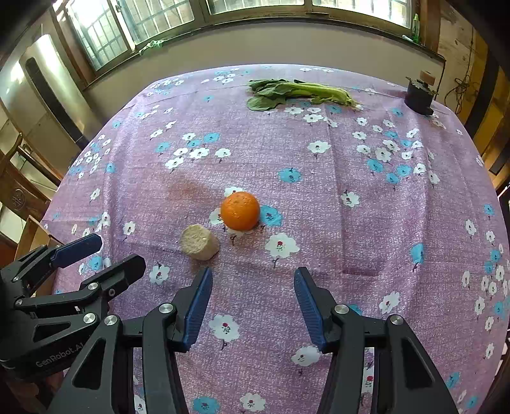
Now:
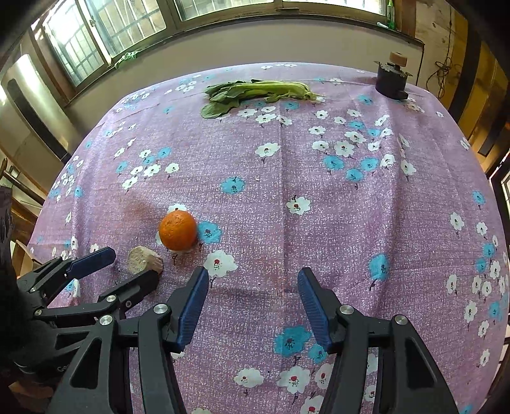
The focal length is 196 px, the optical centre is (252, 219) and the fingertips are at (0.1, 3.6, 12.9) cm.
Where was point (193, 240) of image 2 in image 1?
[256, 222]
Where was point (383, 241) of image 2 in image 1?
[421, 233]
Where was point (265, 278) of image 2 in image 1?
[324, 260]
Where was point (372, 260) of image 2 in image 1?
[413, 247]
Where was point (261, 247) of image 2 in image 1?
[321, 232]
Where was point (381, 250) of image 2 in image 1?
[419, 240]
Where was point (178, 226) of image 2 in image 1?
[247, 206]
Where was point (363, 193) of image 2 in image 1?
[400, 195]
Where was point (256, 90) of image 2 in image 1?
[302, 90]
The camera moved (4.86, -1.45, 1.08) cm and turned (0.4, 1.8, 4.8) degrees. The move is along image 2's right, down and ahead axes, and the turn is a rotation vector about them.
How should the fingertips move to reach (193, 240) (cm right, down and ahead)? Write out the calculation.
In image 1: (256, 222)
Lens distortion: small
With the camera's turn undone = (256, 222) rotated by (-0.4, -1.8, -4.8) degrees = (250, 223)
Disparity in x = 250 - 193 = 57 px
Pixels from centre = 250 - 252 = -2 px
Depth = (focal length · move right - pixels from centre · move ahead) / disparity = (196 · 4.86 - (-2) · 1.08) / 57 = (952.56 - (-2.16)) / 57 = 954.72 / 57 = 16.7 cm
Right of the camera = (x - centre x) · depth / focal length = (193 - 252) · 16.7 / 196 = -5.0 cm
Down from the camera = (y - centre y) · depth / focal length = (240 - 219) · 16.7 / 196 = 1.8 cm
From the fingertips = (right, down, depth) - fingertips = (-5.0, 1.8, 16.7) - (0.1, 3.6, 12.9) = (-5.1, -1.8, 3.8) cm
Between the fingers? no
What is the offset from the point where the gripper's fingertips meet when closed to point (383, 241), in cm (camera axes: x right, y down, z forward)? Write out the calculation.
In image 1: (421, 233)
Lens distortion: too large to triangulate
Estimated depth ≈ 11.4 cm
Right of the camera ≈ 9.1 cm
Down from the camera ≈ 1.5 cm
From the fingertips = (right, down, depth) - fingertips = (9.1, 1.5, 11.4) - (0.1, 3.6, 12.9) = (9.0, -2.1, -1.5) cm
Between the fingers? no
